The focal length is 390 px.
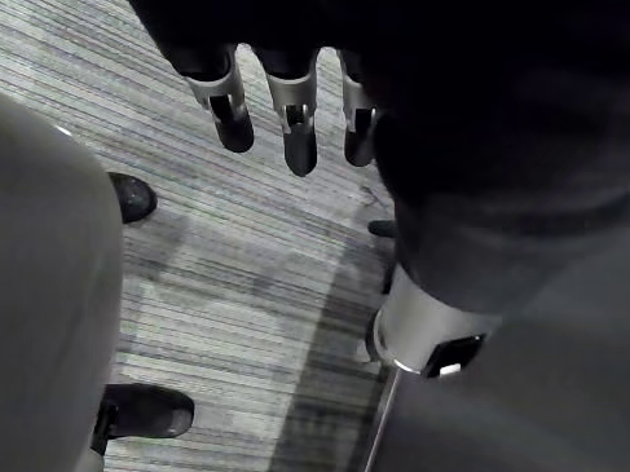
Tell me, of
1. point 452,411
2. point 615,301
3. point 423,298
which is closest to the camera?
point 423,298

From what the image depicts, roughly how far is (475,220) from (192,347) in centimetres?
57.2

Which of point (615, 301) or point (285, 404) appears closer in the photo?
point (615, 301)

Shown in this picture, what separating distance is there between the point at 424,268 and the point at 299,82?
73 mm

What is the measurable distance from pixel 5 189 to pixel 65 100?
16.81 inches

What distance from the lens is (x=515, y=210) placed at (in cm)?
6.8

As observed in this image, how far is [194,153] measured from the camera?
1.811ft

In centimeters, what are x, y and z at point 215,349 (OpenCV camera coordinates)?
(-14.5, 16.6, 59.2)

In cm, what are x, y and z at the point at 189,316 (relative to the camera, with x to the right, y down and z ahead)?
(-17.7, 11.3, 57.6)

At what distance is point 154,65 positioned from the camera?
524 mm

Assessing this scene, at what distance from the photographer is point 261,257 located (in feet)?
1.957

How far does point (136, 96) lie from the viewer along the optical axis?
522mm

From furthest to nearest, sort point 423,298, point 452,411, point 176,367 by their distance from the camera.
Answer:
1. point 176,367
2. point 452,411
3. point 423,298

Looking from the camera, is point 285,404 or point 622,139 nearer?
point 622,139

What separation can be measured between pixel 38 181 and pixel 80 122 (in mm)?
401

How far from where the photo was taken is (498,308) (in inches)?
4.29

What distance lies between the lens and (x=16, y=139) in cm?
16.7

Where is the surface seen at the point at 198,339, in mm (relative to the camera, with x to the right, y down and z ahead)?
(-166, 148, 583)

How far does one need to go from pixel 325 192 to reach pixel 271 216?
0.309 feet

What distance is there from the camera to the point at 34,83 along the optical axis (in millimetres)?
488

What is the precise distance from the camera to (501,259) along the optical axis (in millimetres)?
84

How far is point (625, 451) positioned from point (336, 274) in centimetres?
46.0

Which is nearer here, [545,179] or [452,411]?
[545,179]
